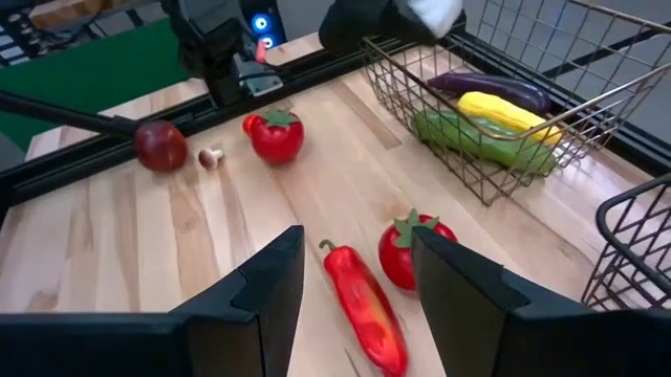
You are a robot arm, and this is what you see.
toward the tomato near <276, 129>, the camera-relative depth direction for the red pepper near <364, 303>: farther
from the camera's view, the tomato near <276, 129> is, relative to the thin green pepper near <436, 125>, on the left.
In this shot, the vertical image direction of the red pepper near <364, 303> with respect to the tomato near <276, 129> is down.
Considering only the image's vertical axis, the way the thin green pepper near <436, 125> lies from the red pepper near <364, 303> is up.
